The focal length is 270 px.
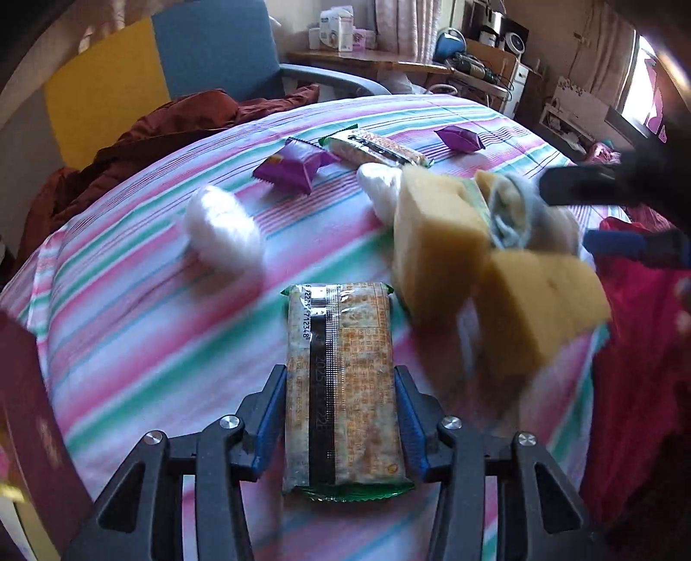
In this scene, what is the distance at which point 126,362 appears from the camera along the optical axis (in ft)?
0.404

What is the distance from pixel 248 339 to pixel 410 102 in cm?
48.3

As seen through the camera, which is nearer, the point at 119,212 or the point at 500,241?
the point at 500,241

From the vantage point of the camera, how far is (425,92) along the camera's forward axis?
0.786 m

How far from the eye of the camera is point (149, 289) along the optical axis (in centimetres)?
15.2

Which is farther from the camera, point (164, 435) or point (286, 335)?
point (286, 335)

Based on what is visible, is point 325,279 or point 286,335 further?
point 325,279

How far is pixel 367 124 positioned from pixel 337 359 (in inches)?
12.41

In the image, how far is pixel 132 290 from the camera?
0.494 feet

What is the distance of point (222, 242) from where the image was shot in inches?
5.54

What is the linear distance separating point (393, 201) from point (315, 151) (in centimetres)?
9.1

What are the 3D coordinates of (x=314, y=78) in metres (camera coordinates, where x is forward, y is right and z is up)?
(0.557, -0.072, 0.636)

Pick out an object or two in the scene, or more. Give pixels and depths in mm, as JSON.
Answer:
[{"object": "long green-edged cracker packet", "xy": [346, 384], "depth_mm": 105}, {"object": "yellow sponge blocks", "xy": [436, 242], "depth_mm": 102}, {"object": "striped bedspread", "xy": [130, 311], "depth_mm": 142}]

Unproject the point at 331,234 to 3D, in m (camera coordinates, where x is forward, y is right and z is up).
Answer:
(0.181, -0.006, 0.046)

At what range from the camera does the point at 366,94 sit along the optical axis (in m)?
0.475

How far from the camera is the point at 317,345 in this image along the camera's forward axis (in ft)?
0.377

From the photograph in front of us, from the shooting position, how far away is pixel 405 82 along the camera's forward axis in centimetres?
73.8

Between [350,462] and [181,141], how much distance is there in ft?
1.444
